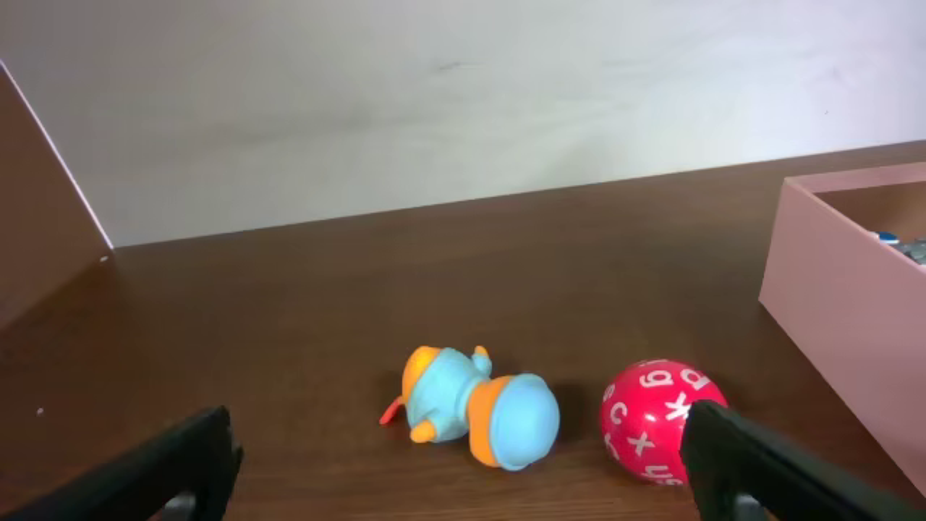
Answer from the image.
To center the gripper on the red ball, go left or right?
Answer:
right
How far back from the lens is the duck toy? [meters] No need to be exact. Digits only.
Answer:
0.27
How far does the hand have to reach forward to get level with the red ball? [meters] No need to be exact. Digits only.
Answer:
0.10
